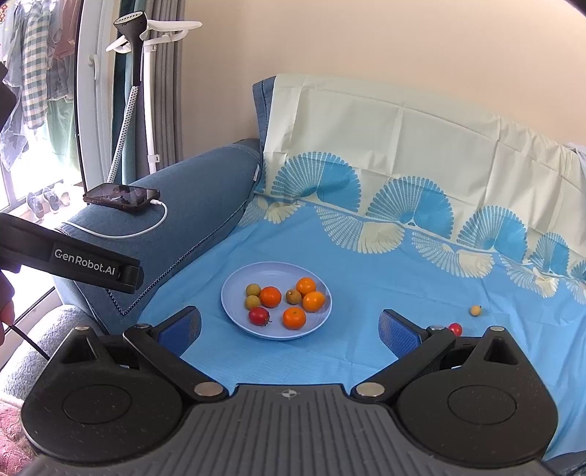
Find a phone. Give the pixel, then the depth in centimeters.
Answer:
(123,198), 41.3 centimeters

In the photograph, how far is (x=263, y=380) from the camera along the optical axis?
348 mm

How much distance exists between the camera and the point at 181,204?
0.503m

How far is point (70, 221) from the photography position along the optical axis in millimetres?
342

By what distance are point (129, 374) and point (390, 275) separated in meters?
0.592

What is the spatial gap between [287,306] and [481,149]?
69.8cm

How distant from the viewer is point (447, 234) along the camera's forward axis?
70.6 cm

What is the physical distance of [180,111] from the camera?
1009 mm

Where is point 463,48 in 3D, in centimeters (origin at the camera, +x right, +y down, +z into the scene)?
(56.4, -64.3, 58.2)

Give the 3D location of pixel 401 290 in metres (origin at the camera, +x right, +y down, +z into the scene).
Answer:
(0.234, 0.095, 0.541)

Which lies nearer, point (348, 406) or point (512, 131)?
point (348, 406)

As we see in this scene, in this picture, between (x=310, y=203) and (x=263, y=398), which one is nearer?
(x=263, y=398)

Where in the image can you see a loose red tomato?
(455,328)

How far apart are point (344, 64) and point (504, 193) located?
65.6cm

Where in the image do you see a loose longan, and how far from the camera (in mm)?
(475, 310), 473 mm

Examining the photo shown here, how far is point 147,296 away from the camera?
42.1 cm

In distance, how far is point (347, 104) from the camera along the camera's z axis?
27.28 inches

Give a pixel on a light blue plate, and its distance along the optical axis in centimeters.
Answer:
(234, 293), 47.8 centimeters

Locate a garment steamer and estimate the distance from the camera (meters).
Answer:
(134, 44), 0.558 meters

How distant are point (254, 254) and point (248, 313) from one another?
0.189m

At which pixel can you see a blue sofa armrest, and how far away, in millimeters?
(198,205), 544 millimeters

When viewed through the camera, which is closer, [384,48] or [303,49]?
[384,48]

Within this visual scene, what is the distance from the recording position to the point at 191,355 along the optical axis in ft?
1.194
